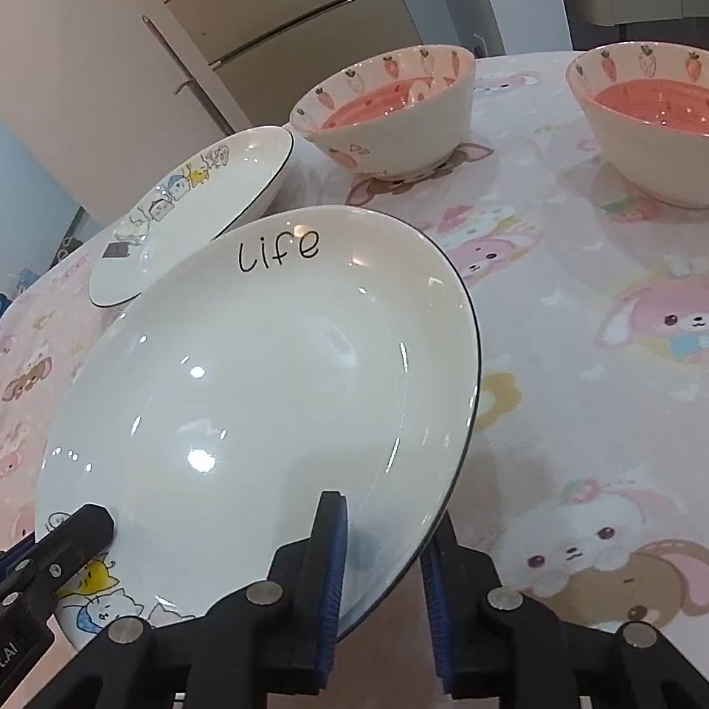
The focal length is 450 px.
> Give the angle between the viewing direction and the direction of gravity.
42 deg.
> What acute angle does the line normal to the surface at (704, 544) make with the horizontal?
90 deg.
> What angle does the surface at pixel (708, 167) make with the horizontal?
70 deg.
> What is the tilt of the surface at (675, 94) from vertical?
29 deg.
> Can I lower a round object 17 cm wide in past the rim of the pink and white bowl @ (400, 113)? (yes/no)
No.
